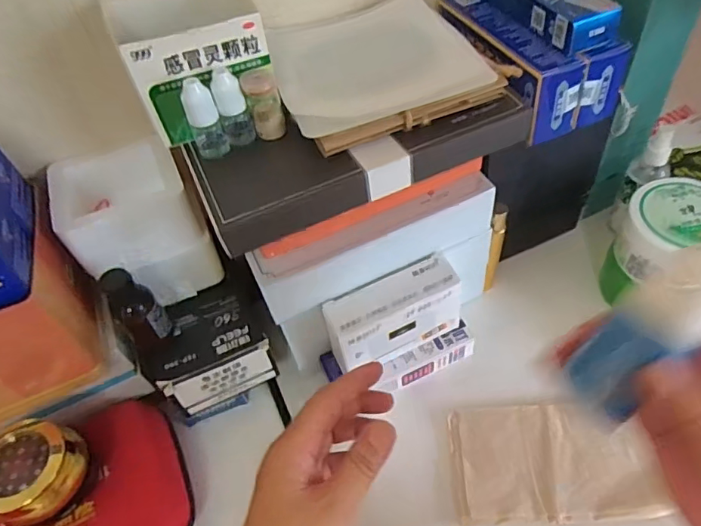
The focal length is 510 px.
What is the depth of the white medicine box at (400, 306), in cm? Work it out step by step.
Opposite edges: (330, 343), (460, 284)
Actual span ≈ 12.1 cm
Apparent span = √((460 - 330)² + (343 - 284)²) = 143 px
Depth = focal length · actual span / apparent span = 510 · 12.1 / 143 = 43.2 cm
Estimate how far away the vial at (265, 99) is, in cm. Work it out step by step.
Opposite edges: (254, 69), (274, 140)
Actual span ≈ 4.9 cm
Apparent span = √((274 - 254)² + (140 - 69)²) = 74 px
Depth = focal length · actual span / apparent span = 510 · 4.9 / 74 = 33.8 cm
